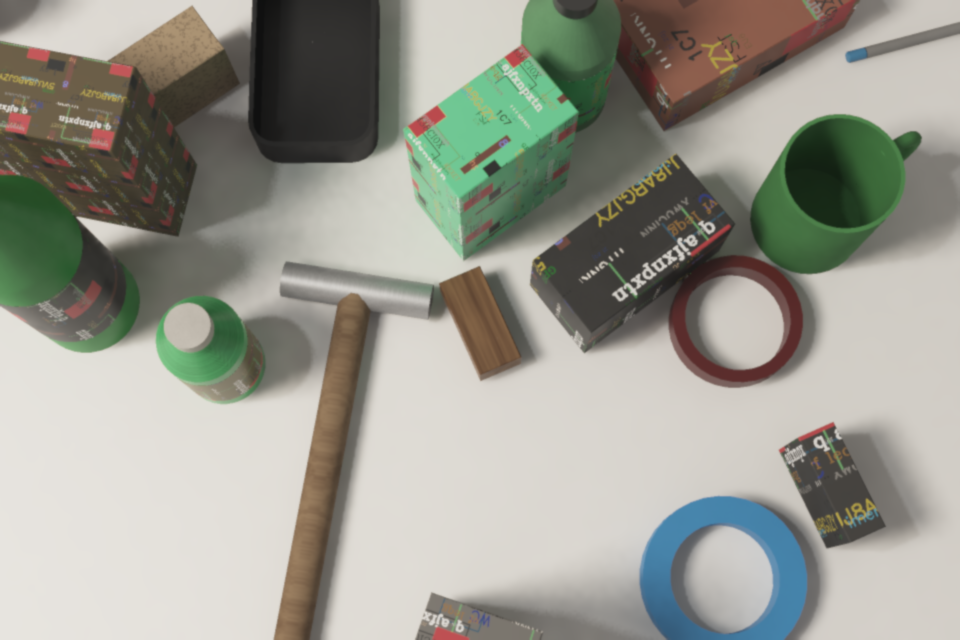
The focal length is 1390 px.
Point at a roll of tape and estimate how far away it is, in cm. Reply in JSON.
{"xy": [744, 521], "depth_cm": 97.3}
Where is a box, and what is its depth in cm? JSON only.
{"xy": [491, 151], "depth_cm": 89.6}
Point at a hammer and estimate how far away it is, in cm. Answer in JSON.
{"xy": [333, 416], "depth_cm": 99.0}
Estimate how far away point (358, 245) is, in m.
1.044
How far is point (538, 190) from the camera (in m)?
1.008
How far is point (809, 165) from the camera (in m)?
1.043
